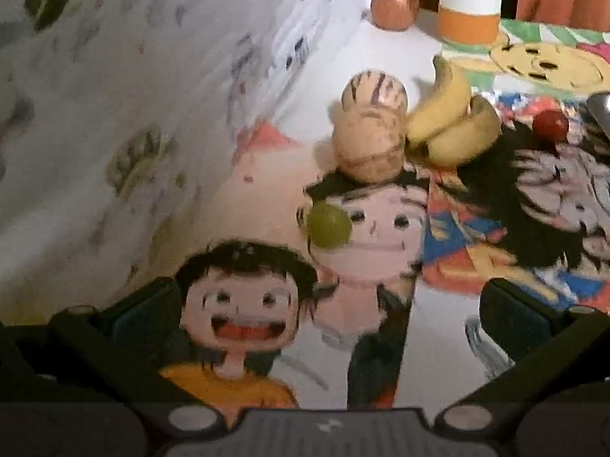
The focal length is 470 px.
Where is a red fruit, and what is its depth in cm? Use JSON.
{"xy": [552, 122], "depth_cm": 35.2}
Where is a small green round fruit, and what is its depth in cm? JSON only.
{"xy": [327, 225], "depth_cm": 25.9}
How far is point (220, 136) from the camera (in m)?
0.254
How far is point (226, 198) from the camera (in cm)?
29.1
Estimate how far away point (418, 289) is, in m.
0.227
